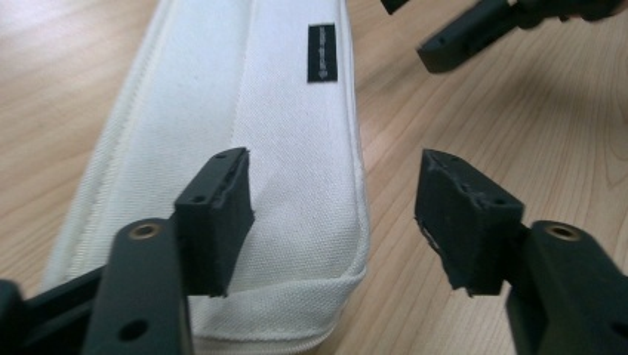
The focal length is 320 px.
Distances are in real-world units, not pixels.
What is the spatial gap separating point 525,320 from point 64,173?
0.186m

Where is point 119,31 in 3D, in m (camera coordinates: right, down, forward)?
(-0.126, -0.094, 0.205)

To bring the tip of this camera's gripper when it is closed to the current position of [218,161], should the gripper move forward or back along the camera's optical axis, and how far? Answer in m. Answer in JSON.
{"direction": "back", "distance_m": 0.019}

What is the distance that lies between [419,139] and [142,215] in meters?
0.155

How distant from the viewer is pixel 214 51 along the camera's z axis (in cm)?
19.2

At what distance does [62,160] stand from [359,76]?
0.176 m

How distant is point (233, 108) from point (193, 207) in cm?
11.2

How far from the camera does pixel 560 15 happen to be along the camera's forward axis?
141 mm

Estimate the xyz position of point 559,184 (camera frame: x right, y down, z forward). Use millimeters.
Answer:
(149, 4, 194)

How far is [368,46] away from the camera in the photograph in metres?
0.236

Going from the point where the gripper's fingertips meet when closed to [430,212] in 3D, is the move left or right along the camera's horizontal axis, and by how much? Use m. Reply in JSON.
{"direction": "right", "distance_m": 0.024}

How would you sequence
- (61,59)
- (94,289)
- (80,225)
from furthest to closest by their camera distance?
(61,59) > (80,225) > (94,289)

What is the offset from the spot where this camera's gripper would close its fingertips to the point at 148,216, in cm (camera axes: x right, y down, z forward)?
(-8.1, 1.5, 2.6)

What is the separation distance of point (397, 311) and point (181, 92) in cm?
15.6

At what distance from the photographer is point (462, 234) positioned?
0.256 ft

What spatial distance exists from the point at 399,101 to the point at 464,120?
0.045 metres

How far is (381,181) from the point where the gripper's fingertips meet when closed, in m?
0.070

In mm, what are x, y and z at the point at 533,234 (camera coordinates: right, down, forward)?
(47, 12, 69)

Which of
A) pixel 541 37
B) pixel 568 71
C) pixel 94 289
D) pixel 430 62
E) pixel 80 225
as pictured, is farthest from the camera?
pixel 541 37

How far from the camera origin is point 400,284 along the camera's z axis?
5.85 inches

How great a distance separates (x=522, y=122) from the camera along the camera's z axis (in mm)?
218

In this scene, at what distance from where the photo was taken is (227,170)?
0.087m

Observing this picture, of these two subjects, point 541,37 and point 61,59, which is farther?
point 541,37

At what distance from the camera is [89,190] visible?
14.7cm

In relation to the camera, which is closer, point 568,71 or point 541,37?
point 568,71

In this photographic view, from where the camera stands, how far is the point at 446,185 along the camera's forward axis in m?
0.085

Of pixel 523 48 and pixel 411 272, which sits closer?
pixel 411 272
